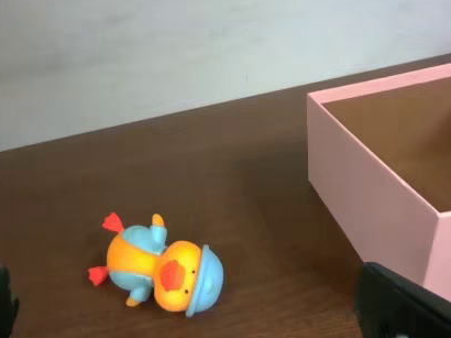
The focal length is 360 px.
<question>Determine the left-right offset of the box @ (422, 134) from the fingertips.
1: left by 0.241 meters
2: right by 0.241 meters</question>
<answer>2: right by 0.241 meters</answer>
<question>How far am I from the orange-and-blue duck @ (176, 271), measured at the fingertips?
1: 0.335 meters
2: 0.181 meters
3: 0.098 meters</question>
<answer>2: 0.181 meters</answer>
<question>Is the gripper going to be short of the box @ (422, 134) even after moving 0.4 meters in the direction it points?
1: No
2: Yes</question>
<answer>1: No</answer>
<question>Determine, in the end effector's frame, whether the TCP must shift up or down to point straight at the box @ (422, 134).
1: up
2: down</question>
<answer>2: down</answer>
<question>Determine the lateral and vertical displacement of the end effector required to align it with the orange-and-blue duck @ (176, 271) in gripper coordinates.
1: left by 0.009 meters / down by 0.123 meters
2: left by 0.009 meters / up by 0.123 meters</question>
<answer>1: left by 0.009 meters / down by 0.123 meters</answer>
